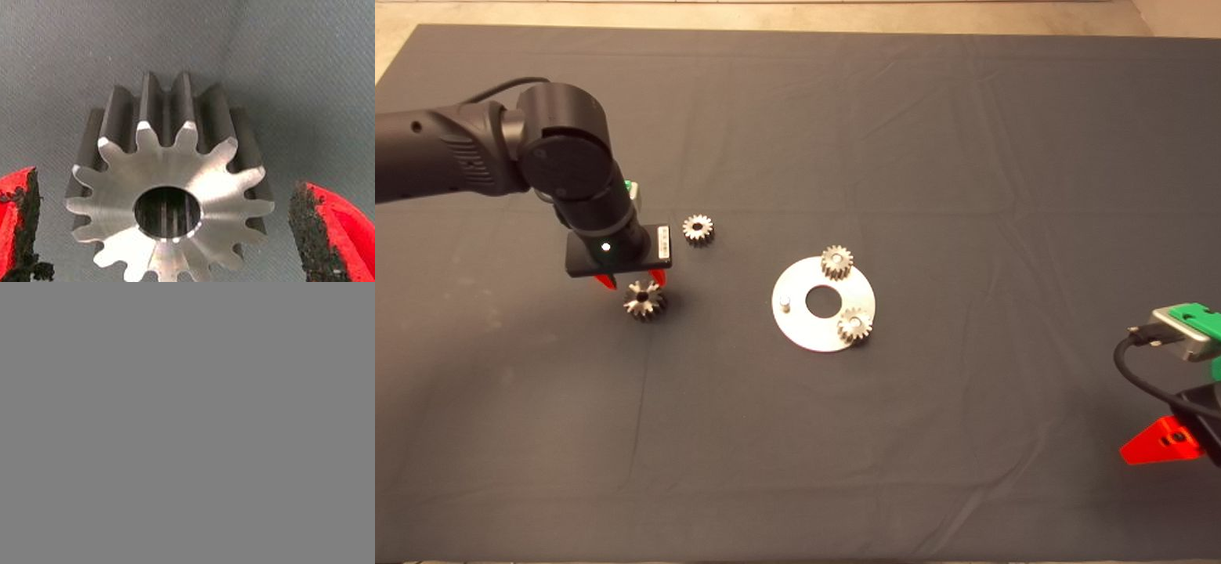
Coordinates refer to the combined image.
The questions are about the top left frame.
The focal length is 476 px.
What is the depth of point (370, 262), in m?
0.073
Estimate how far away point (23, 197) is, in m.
0.081
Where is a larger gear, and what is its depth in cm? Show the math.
Pixel: (167, 198)
Edges: (79, 153), (269, 212)
Size in the image = √((269 − 79)² + (212 − 153)²) = 199 px
Actual size ≈ 4.3 cm
Depth = focal length × actual size ÷ size in the image = 476 × 4.3 ÷ 199 = 10.3 cm
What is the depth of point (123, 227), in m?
0.106
